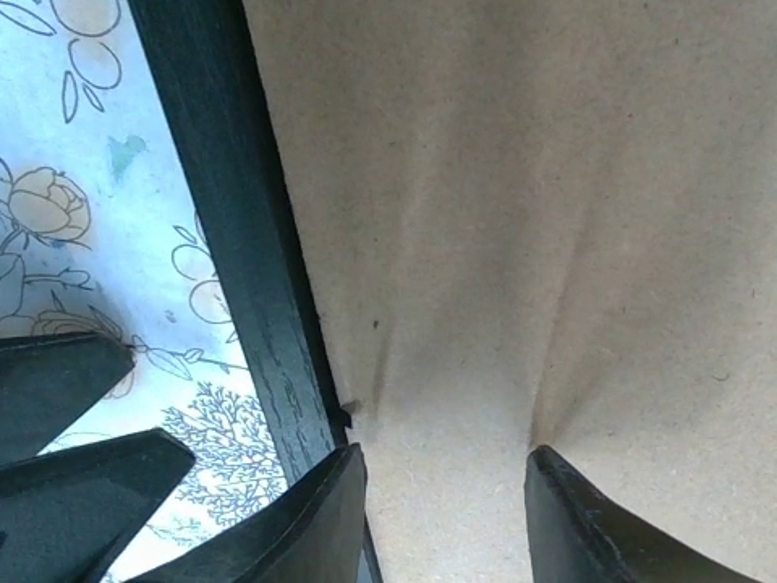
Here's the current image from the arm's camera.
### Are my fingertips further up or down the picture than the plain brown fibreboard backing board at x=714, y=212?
The fingertips are further down in the picture.

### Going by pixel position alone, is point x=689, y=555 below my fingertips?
Yes.

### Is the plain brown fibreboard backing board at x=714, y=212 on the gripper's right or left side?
Confirmed: right.

